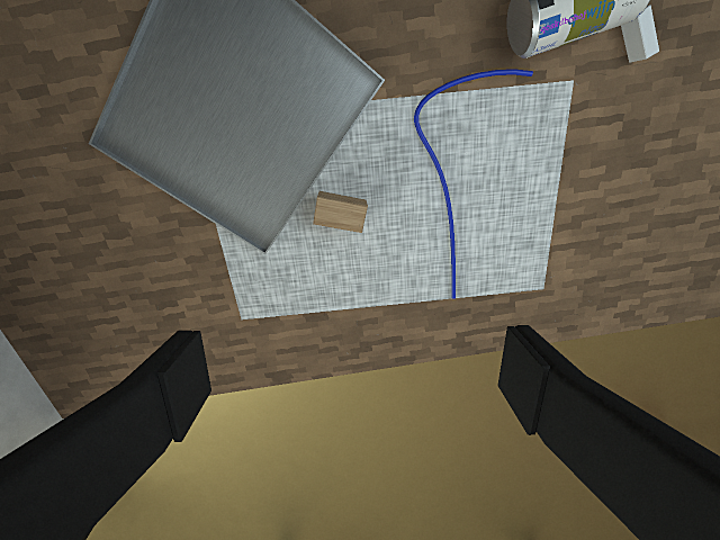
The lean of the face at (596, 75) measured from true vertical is 90°.
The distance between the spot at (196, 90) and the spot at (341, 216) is 0.226 meters.
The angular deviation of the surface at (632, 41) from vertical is 0°.
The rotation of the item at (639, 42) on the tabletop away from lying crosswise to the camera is 59°.
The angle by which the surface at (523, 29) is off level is 90°.
